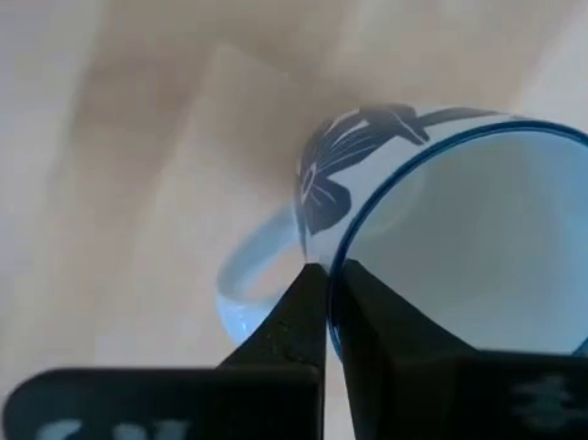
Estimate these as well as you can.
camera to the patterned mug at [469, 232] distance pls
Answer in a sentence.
The range from the camera to the patterned mug at [469, 232] is 14.7 cm.
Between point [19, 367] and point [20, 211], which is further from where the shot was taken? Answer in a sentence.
Seen from the camera, of point [20, 211] and point [19, 367] the further one is point [19, 367].
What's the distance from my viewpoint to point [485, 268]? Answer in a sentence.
Judging by eye, point [485, 268] is 14.4 cm from the camera.
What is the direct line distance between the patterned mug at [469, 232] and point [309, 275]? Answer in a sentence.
The patterned mug at [469, 232] and point [309, 275] are 7.9 cm apart.
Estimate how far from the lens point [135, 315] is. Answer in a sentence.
Point [135, 315] has a depth from the camera of 21.6 cm.
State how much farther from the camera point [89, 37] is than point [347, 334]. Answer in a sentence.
Subtracting the depth of point [347, 334] from that of point [89, 37] gives 8.7 cm.
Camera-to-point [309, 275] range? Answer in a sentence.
The camera's distance to point [309, 275] comes out to 9.4 cm.
